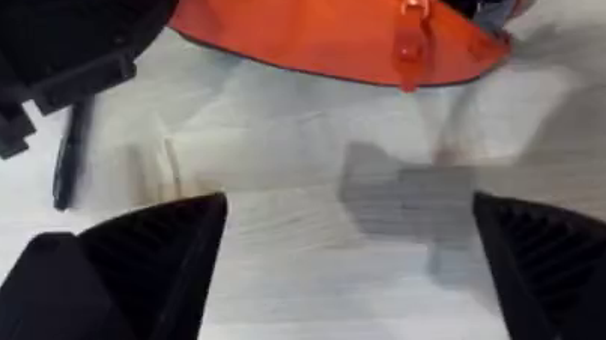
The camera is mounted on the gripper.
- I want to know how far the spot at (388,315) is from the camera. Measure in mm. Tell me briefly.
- From where the picture was taken, the spot at (388,315) is about 346 millimeters away.
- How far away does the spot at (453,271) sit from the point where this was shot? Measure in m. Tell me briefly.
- The distance from the camera to the spot at (453,271) is 0.327 meters.
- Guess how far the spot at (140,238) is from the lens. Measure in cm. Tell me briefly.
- The z-distance from the camera to the spot at (140,238) is 15.8 centimeters.
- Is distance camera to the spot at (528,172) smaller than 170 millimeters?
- Nope.
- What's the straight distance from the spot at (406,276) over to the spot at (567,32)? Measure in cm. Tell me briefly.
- As the crow flies, the spot at (406,276) to the spot at (567,32) is 17.0 centimeters.
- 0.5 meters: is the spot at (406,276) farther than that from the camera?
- Nope.
